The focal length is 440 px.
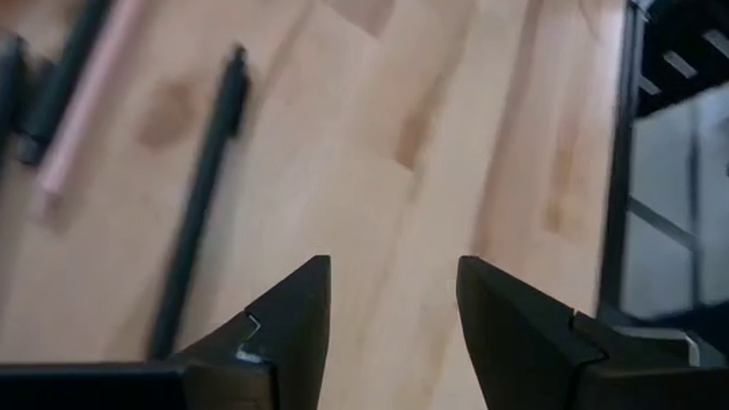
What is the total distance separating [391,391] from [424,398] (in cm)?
1.7

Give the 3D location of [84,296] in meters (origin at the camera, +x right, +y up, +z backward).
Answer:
(-0.099, -0.032, -0.154)

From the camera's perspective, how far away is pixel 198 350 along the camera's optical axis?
62 millimetres

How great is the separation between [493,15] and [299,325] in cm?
28.5

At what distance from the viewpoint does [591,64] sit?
328mm

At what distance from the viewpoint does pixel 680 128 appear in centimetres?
207.3

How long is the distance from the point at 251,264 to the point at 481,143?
15.0 cm

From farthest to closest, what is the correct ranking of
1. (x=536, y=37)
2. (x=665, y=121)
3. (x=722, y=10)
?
(x=665, y=121) > (x=722, y=10) > (x=536, y=37)

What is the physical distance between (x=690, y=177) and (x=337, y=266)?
2.340 m

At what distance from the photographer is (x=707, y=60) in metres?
0.503

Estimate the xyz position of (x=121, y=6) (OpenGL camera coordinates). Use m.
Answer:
(-0.105, 0.086, -0.187)

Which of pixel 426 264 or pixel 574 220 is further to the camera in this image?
pixel 574 220

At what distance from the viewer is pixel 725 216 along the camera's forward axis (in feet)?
6.632

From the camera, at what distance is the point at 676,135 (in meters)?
2.041

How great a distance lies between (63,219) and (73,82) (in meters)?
0.053

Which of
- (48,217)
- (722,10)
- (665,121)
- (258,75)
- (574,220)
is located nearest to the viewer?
(48,217)

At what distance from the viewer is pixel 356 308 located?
196mm

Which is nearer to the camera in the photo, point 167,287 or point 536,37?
point 167,287

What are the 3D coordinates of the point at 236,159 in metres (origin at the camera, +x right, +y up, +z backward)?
(-0.056, 0.020, -0.191)

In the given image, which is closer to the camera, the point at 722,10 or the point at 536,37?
the point at 536,37

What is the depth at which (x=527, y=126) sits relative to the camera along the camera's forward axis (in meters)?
0.278

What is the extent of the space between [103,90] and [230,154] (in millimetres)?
55

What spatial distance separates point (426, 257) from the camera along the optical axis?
0.720ft
